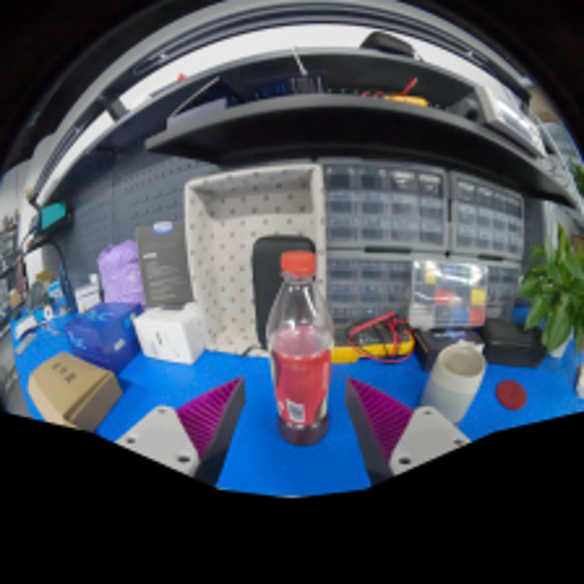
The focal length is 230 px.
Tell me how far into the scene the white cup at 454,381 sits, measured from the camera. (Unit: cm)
Roughly 20.8 cm from the viewpoint.

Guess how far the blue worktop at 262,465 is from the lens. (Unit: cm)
22.7 cm or so.

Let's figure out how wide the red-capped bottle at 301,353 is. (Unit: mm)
Looks like 58 mm.

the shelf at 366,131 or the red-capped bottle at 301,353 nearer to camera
It's the red-capped bottle.

